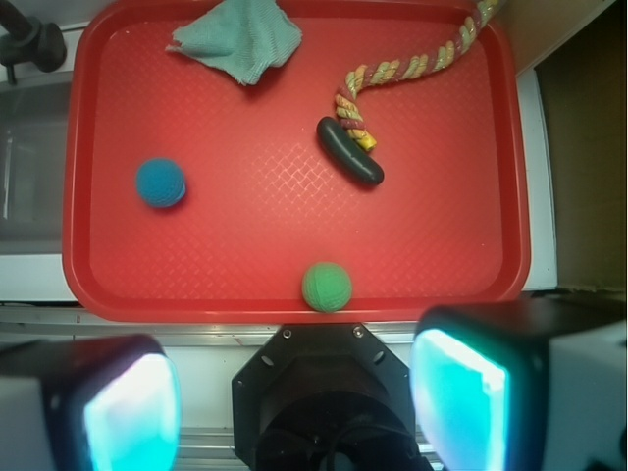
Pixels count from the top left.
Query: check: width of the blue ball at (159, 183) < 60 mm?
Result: yes
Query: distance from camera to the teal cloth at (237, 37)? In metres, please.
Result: About 0.273 m from the camera.
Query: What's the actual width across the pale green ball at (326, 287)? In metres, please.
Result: Just about 0.039 m.
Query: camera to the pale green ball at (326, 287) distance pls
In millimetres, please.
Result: Looks like 246 mm.
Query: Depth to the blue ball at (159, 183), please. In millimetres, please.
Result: 250 mm.
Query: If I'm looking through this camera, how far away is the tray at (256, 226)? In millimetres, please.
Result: Close to 280 mm.
